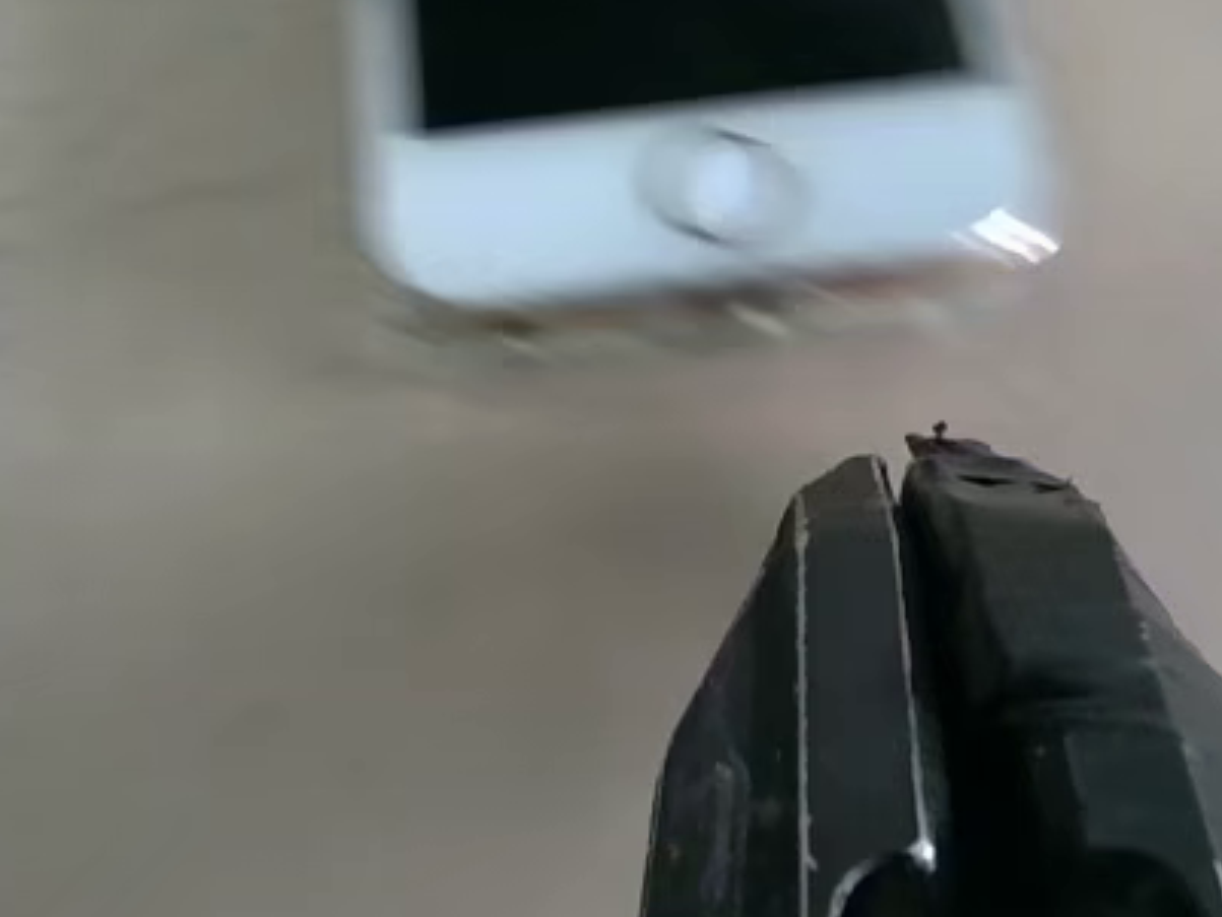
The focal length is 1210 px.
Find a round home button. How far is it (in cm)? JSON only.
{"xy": [723, 184], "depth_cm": 10.5}
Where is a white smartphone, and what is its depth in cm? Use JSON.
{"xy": [827, 83], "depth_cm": 11.0}
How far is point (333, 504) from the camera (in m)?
0.107
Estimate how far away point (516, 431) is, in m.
0.111
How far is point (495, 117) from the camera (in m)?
0.104
